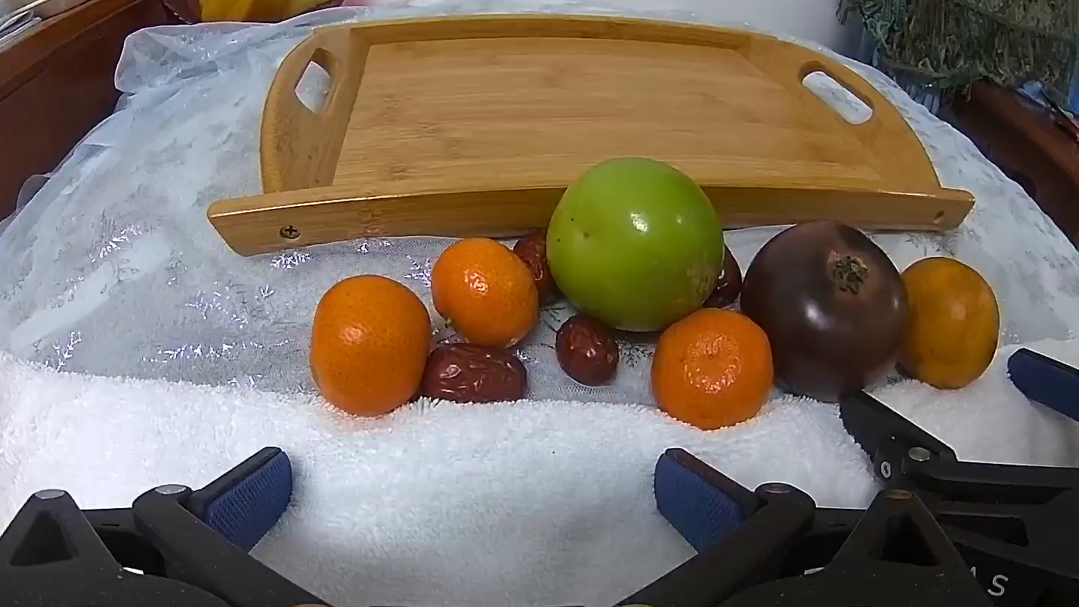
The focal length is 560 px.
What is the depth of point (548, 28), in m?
0.384
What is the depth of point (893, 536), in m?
0.072
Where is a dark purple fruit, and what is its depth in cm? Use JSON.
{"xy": [824, 310], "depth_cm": 15.5}
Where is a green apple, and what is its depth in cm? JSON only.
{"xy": [633, 243], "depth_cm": 16.2}
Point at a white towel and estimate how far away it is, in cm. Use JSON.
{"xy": [104, 417], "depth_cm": 15.8}
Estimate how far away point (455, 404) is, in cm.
16.3
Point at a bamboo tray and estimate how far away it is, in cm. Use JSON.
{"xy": [518, 97], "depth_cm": 30.3}
